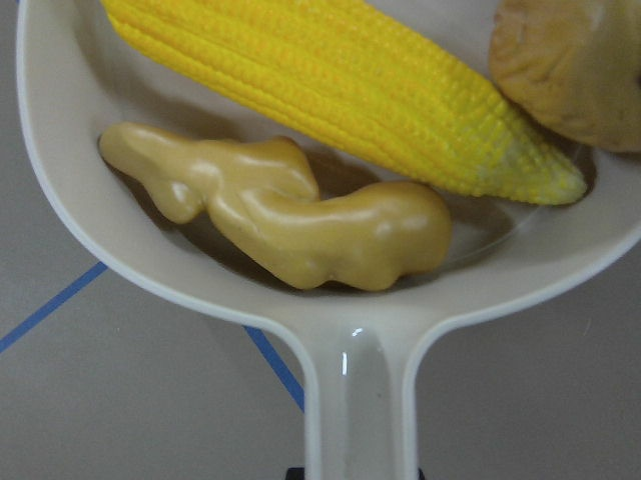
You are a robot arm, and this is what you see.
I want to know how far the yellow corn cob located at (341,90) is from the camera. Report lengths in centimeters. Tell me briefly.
Roughly 16cm.
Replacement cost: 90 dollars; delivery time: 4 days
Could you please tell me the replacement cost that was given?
90 dollars
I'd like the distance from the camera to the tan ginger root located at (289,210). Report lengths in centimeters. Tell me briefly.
Roughly 17cm from the viewpoint.
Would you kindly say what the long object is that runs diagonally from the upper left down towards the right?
It is a yellow corn cob.
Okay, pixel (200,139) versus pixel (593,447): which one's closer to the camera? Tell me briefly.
pixel (200,139)
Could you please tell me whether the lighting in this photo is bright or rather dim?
Rather dim
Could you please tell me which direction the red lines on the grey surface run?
The lines are blue, not red; they run diagonally.
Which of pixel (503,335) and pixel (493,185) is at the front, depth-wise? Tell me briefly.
The closer one is pixel (493,185).
